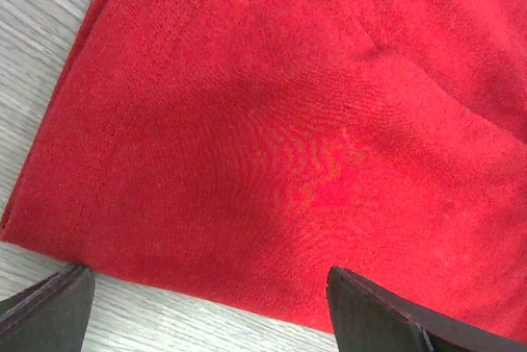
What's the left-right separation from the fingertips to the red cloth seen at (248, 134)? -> right: 0.016 m
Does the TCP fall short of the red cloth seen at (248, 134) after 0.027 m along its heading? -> yes
